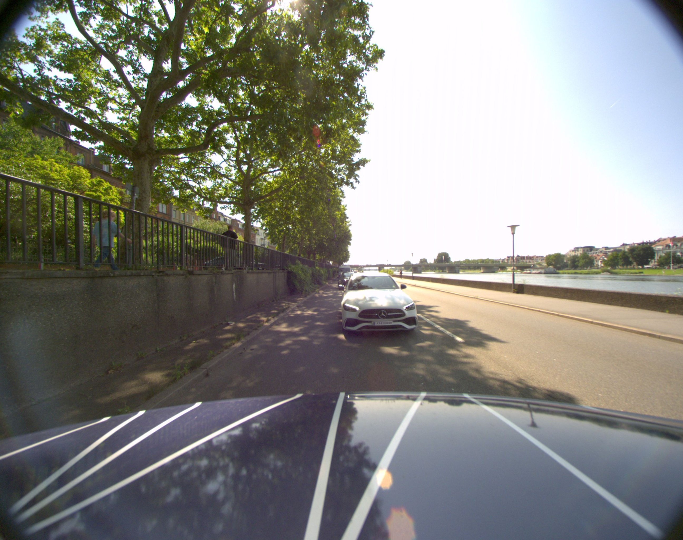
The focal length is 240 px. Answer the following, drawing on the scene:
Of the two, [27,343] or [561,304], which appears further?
[561,304]

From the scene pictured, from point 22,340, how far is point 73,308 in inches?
21.3

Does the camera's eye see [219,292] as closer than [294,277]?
Yes

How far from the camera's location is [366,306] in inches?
229

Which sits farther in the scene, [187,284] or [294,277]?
[294,277]

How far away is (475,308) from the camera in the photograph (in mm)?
10026

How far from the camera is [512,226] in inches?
538

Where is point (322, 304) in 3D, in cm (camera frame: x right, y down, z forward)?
(-103, 157, 1201)

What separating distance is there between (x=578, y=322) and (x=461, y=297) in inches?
276

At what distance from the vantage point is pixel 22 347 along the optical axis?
8.27ft

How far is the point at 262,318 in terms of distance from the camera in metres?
8.02

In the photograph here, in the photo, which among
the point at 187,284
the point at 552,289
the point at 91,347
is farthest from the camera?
the point at 552,289

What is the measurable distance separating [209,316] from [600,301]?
13.7m

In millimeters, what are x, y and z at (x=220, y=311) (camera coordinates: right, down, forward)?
(-3267, 1024, 6396)

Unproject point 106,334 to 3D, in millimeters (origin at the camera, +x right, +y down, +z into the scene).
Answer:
(-3334, 873, 3390)

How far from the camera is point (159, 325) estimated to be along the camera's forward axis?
433 cm

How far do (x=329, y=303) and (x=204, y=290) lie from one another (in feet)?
22.9

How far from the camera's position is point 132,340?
380 cm

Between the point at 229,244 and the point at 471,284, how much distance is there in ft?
58.7

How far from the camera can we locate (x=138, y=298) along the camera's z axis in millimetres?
3928

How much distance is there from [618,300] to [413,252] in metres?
26.6

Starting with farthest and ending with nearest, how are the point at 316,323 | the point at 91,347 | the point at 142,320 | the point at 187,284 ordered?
the point at 316,323 → the point at 187,284 → the point at 142,320 → the point at 91,347

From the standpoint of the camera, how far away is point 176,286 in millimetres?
4795
